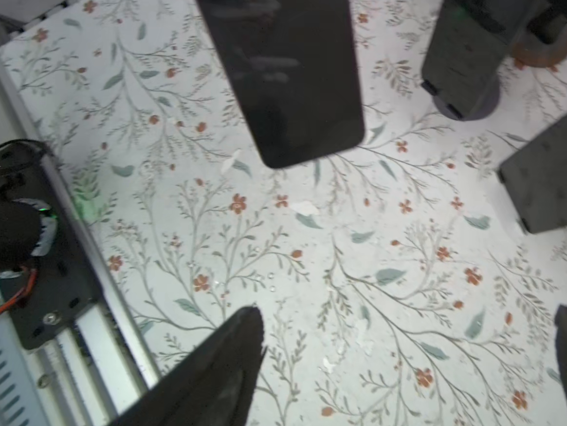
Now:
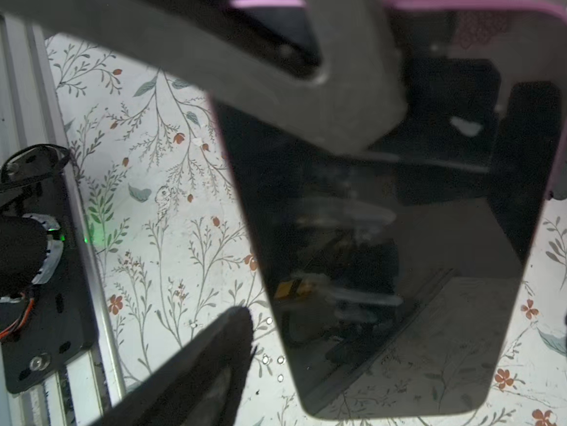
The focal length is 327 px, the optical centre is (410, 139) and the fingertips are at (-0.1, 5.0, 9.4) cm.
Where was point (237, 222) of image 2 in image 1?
[219, 179]
